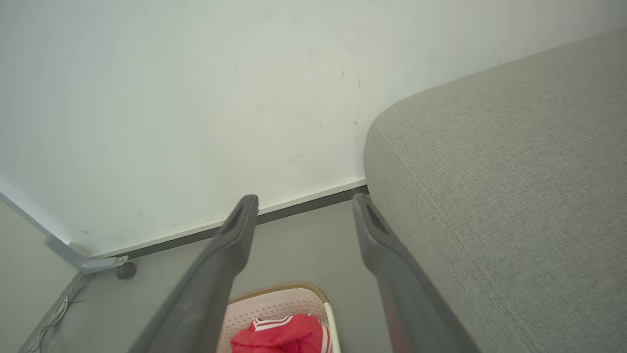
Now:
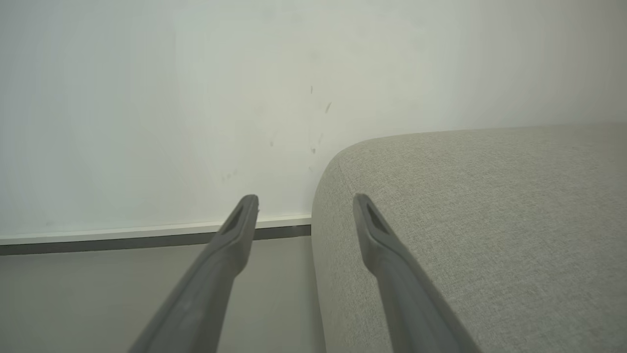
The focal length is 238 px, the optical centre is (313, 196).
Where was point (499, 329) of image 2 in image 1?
[474, 188]
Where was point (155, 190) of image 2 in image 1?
[246, 184]
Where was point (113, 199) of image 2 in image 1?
[220, 197]
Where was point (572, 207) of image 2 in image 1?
[539, 110]
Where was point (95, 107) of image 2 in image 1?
[197, 134]
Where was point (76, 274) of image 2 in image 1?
hidden
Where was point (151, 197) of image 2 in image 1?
[244, 189]
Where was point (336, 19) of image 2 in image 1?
[348, 15]
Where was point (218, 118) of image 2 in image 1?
[278, 119]
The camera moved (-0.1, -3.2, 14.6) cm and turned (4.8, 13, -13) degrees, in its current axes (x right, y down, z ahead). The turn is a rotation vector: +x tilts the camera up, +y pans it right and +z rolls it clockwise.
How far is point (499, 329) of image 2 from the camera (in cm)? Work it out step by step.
Match in image 1: (474, 188)
Lens distortion: too large to triangulate
Estimated depth ≈ 13.1 cm
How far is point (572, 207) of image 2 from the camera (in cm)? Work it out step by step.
Match in image 1: (539, 110)
Lens distortion: too large to triangulate
Estimated depth ≈ 18.9 cm
